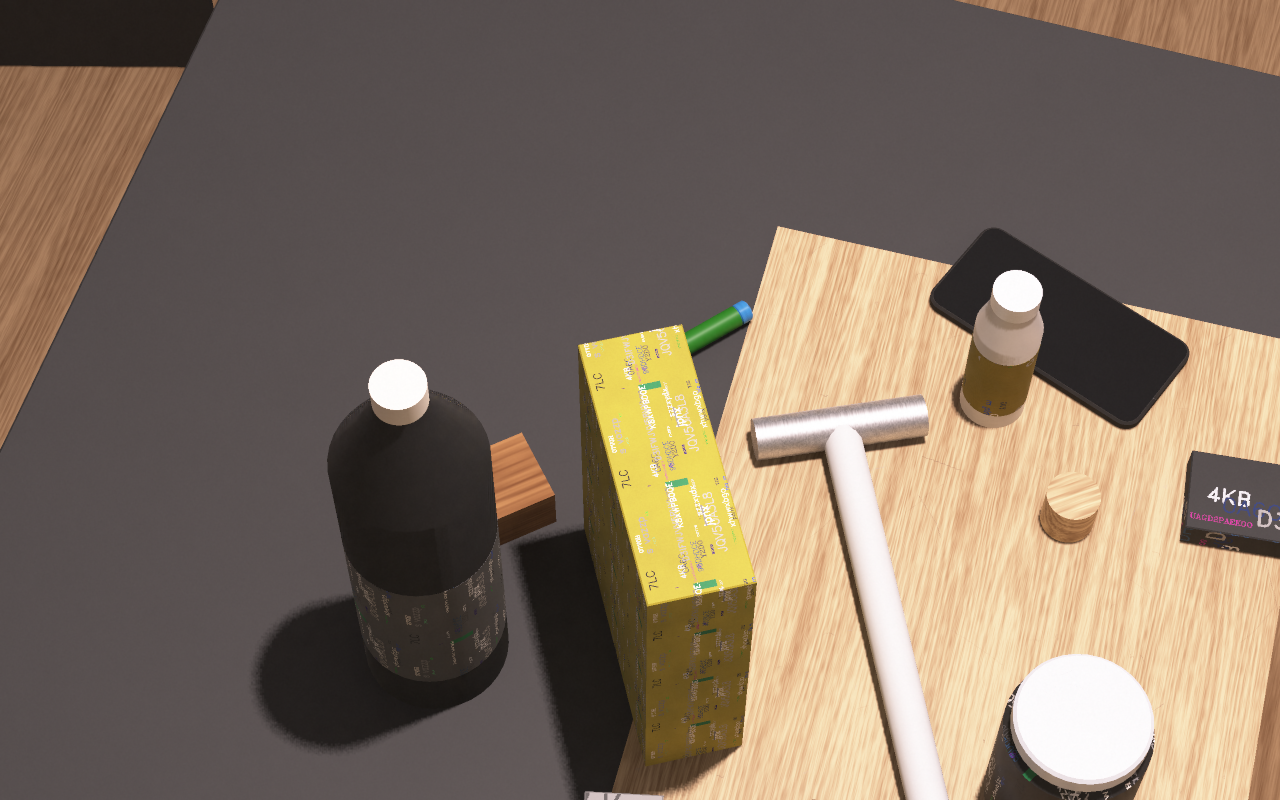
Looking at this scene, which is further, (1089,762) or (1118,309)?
(1118,309)

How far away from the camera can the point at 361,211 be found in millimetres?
1773

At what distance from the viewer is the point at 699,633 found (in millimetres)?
1424

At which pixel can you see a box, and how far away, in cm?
[665,544], 139.7 cm

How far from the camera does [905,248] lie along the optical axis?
1759 mm

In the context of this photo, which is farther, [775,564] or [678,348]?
[775,564]

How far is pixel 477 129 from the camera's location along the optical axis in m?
1.81

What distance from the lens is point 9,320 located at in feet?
8.76

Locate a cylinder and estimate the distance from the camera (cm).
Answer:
(1070, 507), 162.4 cm

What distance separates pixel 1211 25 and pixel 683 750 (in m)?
1.56

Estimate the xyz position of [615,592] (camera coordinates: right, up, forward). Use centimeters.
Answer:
(-1.4, -11.2, 153.4)

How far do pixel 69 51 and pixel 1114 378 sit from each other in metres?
1.48

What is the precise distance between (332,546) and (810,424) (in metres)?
0.31

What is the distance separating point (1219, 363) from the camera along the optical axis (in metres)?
1.71

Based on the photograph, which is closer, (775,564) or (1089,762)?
(1089,762)

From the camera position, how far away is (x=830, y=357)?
67.47 inches

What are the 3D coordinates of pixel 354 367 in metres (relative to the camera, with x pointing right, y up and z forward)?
(-0.186, 0.021, 1.711)

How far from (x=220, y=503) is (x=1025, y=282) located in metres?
0.52

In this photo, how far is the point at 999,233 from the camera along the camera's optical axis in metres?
1.75
